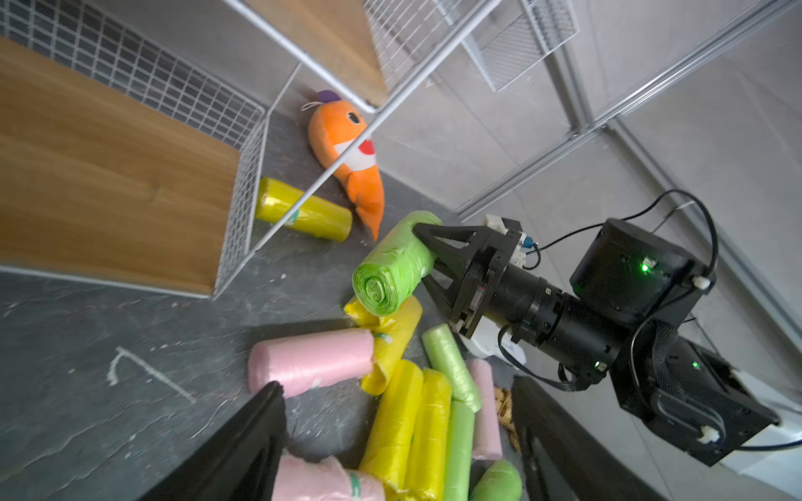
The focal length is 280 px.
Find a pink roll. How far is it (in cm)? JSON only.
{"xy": [310, 360], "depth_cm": 27.7}
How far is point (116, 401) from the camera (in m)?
0.201
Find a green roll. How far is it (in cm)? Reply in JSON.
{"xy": [399, 261], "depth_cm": 23.9}
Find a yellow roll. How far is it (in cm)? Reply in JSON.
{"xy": [321, 218], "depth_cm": 38.7}
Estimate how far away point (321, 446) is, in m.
0.285
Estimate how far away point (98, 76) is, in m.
0.293
